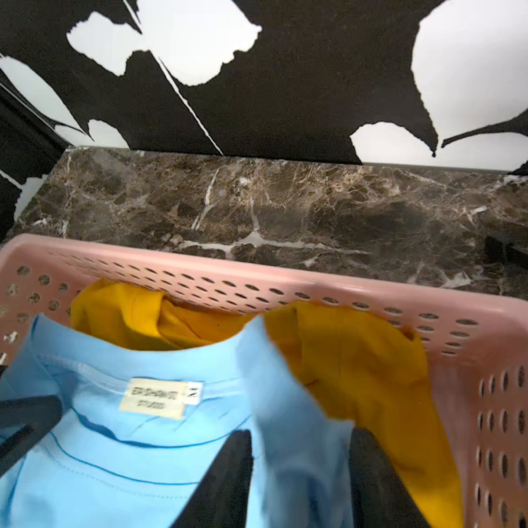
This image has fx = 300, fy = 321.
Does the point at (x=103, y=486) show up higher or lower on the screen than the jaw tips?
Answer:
Lower
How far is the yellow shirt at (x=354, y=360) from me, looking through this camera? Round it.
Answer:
About 15cm
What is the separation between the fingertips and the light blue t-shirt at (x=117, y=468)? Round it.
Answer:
About 12cm
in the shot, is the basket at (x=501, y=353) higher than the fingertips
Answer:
Yes
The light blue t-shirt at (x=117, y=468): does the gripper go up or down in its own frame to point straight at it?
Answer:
Down
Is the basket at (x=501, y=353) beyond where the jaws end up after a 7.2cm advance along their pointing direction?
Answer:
No
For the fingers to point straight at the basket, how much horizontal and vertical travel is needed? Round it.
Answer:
Right: 9cm, then up: 0cm
